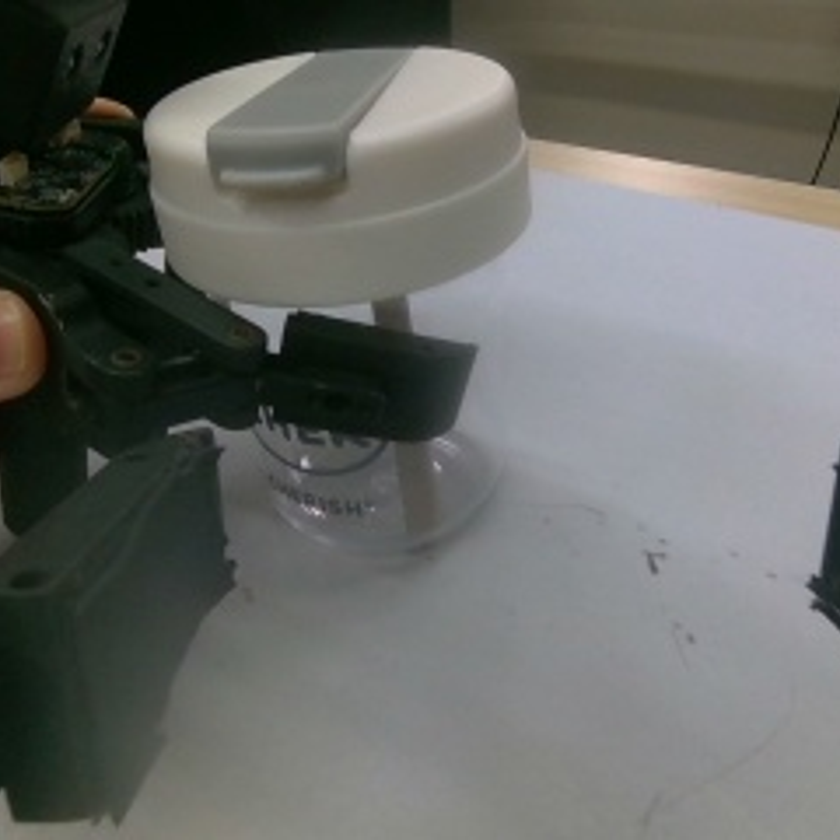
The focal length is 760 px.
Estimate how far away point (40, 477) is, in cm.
19.1
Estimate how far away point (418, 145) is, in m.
0.135
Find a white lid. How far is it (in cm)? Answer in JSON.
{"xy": [288, 236], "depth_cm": 13.6}
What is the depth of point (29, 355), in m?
0.132
